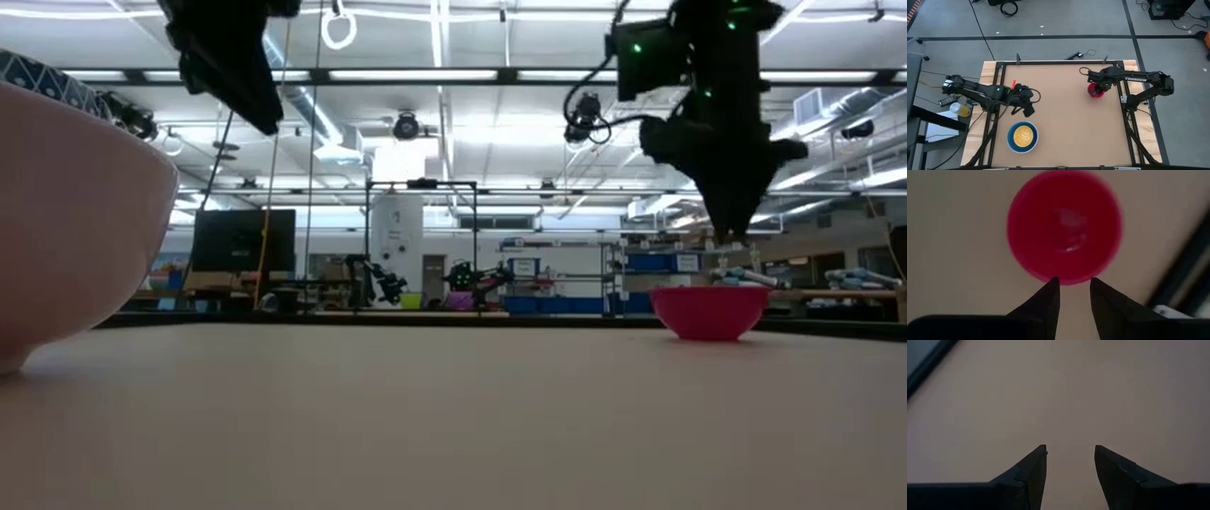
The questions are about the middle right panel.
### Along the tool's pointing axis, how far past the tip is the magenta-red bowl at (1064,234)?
Around 88 mm

